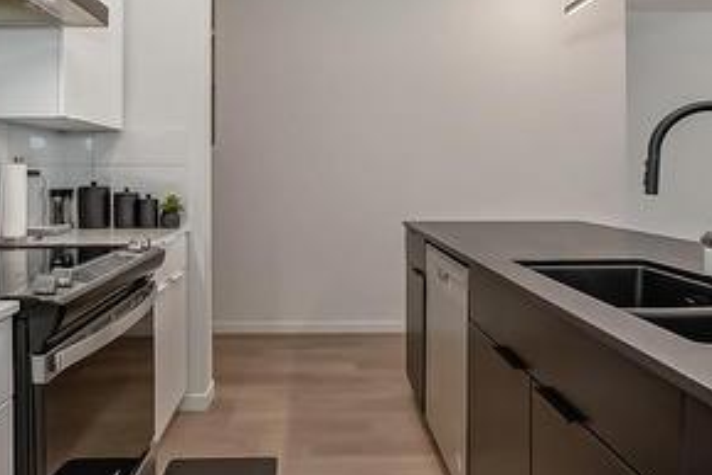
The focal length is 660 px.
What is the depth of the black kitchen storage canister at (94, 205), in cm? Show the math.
Endpoints: (94, 181), (94, 229)
Real size: about 22.8 cm
Size in pixels = 229 - 181 = 48 px
Distance from the camera = focal length * real size / size in pixels = 660 * 22.8 / 48 = 313.5 cm
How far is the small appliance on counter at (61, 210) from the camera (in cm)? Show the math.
Endpoints: (68, 187), (69, 229)
Real size: about 19.5 cm
Size in pixels = sqrt((69 - 68)^2 + (229 - 187)^2) = 42 px
Distance from the camera = focal length * real size / size in pixels = 660 * 19.5 / 42 = 306.4 cm
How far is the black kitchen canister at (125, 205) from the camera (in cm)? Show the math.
Endpoints: (125, 188), (125, 228)
Real size: about 19.9 cm
Size in pixels = 228 - 188 = 40 px
Distance from the camera = focal length * real size / size in pixels = 660 * 19.9 / 40 = 328.3 cm
